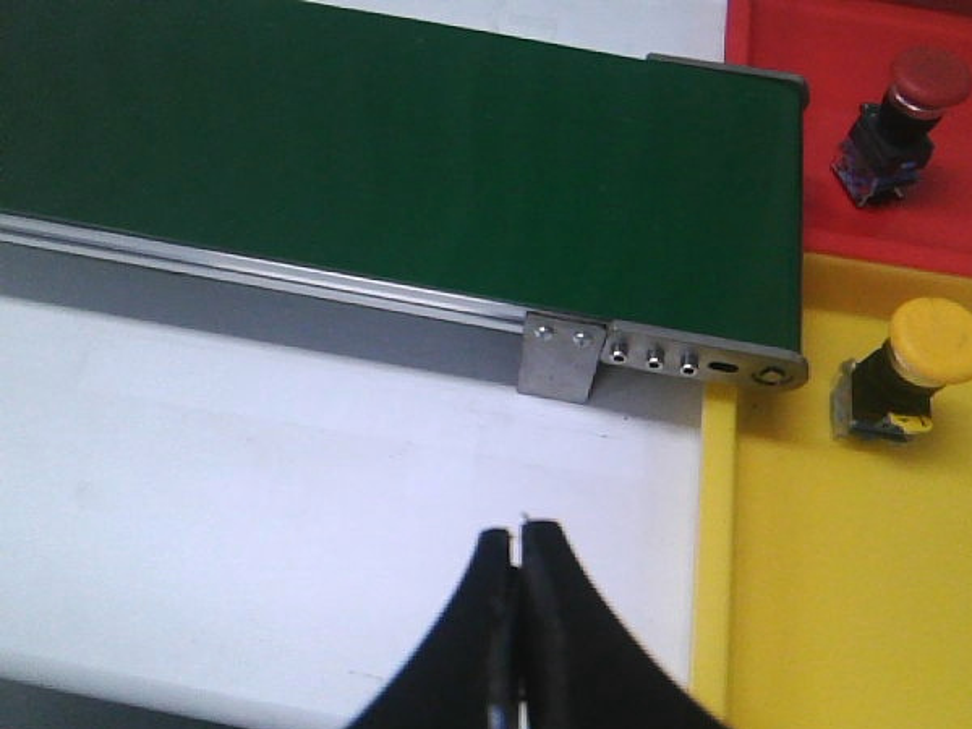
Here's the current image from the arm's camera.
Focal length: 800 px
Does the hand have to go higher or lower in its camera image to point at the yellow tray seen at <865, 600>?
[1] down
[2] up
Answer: 1
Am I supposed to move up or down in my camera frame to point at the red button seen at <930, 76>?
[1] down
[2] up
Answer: 2
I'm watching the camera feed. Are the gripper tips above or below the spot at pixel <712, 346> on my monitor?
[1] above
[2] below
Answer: 2
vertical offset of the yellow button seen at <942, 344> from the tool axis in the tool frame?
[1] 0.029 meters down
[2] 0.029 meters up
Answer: 1
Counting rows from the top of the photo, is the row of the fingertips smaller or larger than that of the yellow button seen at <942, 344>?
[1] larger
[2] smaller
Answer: 1
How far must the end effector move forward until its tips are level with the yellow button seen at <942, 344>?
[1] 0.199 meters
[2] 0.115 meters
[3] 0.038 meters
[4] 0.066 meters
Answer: 1
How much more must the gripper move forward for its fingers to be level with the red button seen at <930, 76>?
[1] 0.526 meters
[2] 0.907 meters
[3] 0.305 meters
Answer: 3
